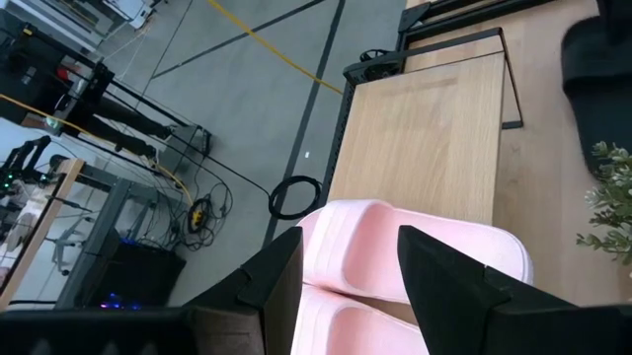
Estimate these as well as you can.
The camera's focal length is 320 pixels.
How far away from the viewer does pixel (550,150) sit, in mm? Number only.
421
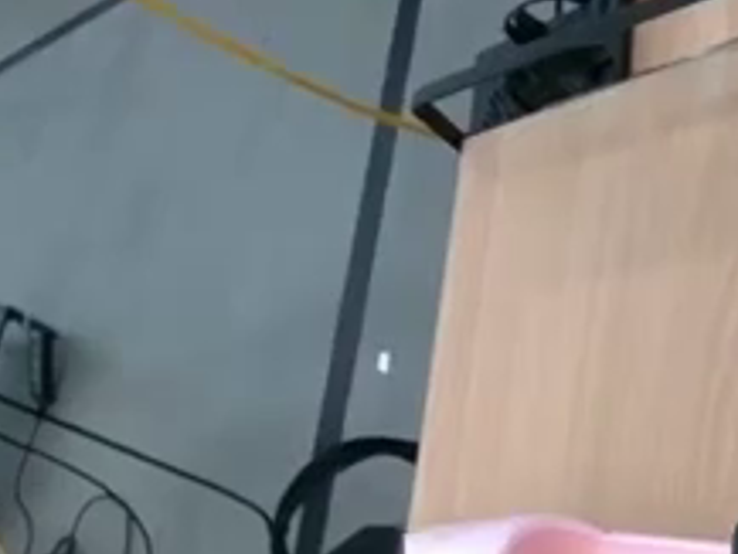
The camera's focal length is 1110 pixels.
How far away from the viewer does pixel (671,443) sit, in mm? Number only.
369
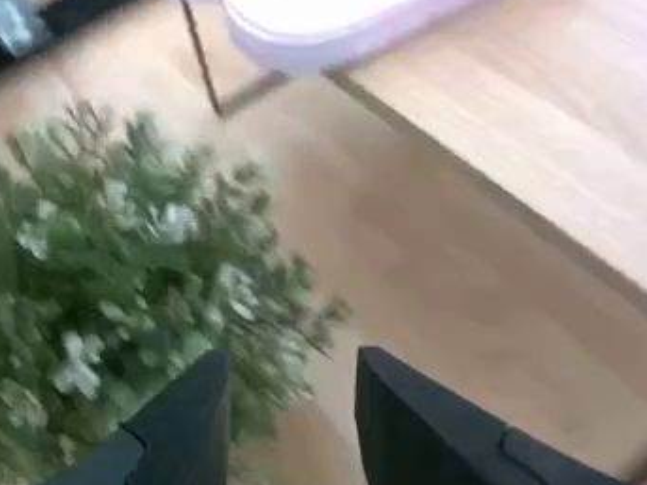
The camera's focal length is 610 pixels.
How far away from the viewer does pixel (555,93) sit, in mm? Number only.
291
